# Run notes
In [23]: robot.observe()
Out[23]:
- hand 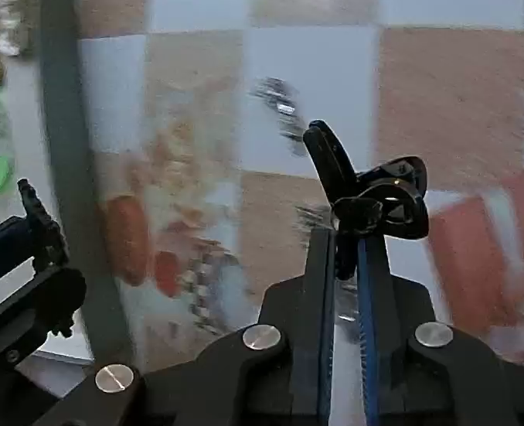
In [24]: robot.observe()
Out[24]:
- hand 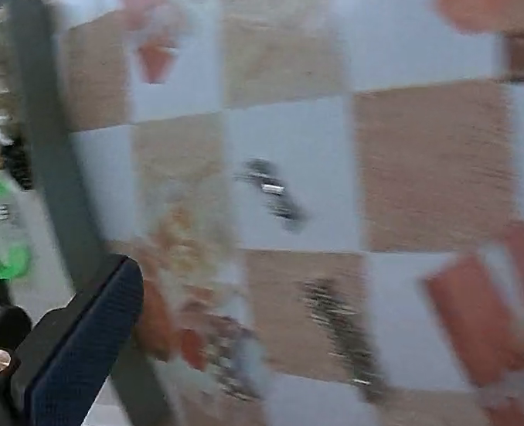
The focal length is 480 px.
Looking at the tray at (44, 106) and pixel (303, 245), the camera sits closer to pixel (303, 245).
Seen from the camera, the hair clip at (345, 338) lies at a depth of 0.21 m.
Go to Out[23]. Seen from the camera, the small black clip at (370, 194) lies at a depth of 0.11 m.
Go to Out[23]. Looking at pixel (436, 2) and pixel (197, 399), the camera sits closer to pixel (197, 399).
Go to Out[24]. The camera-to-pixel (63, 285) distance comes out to 0.32 m.
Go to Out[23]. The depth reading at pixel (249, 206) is 0.23 m.
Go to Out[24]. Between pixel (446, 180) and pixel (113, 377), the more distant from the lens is pixel (113, 377).
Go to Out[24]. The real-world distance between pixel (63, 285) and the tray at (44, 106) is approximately 0.12 m.
